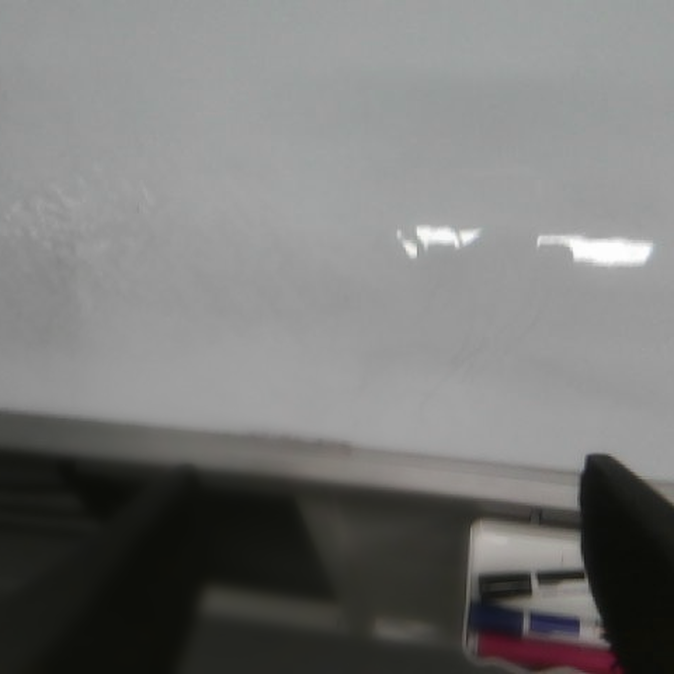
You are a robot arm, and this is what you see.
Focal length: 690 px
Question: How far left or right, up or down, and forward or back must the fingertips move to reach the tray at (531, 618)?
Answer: It's 8.6 cm to the right, 23.5 cm down and 22.0 cm forward.

